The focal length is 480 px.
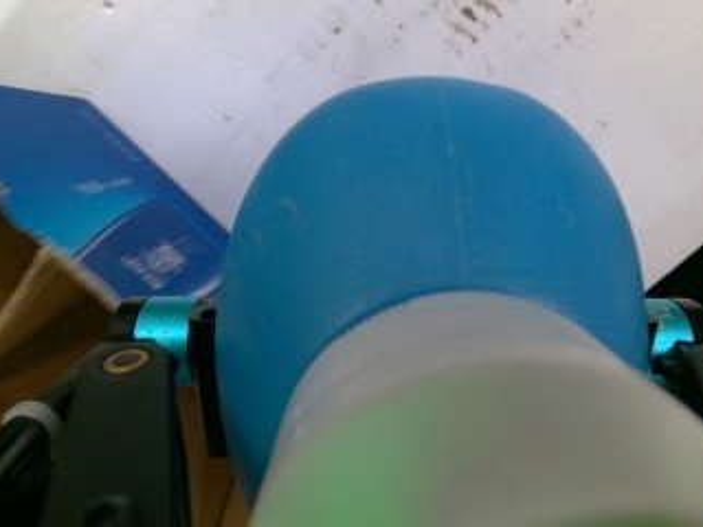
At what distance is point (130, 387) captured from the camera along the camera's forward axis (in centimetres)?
7.8

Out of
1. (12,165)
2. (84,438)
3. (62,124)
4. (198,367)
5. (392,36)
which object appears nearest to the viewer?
(84,438)

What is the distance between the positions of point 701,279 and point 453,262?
483mm

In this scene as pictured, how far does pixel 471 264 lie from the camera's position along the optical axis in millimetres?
82

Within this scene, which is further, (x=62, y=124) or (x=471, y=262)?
(x=62, y=124)

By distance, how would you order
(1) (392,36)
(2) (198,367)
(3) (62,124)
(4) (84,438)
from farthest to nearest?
(1) (392,36)
(3) (62,124)
(2) (198,367)
(4) (84,438)

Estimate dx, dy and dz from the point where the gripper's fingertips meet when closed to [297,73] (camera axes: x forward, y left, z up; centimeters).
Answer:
(20.5, 4.7, 13.4)

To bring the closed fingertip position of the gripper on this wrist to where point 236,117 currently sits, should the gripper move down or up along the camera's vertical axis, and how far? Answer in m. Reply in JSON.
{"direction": "up", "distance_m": 0.107}

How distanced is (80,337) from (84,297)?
3.4 cm

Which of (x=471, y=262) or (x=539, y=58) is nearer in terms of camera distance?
(x=471, y=262)

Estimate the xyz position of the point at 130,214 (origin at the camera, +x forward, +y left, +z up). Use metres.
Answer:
(0.249, 0.115, 0.026)

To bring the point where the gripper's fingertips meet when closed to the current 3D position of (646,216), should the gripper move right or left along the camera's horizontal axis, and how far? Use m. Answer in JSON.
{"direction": "right", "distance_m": 0.204}

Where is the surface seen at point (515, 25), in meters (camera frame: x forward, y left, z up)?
(0.308, -0.107, 0.156)

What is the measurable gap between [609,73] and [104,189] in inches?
12.64

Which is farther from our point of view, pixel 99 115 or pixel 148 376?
pixel 99 115

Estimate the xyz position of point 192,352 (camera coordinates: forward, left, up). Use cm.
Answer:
(10.1, 3.4, -1.9)

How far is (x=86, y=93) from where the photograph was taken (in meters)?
0.32

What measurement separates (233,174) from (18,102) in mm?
129

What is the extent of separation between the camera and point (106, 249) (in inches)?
8.23

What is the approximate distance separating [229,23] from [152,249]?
16.7 centimetres

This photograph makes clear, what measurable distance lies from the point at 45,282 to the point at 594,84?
0.34m

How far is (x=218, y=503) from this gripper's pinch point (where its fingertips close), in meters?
0.23

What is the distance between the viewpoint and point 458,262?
0.268ft

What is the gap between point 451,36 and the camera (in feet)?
1.02

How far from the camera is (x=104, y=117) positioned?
32.3 centimetres

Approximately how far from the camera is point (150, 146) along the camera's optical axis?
332 millimetres

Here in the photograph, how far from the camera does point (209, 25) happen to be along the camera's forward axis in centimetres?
31.1
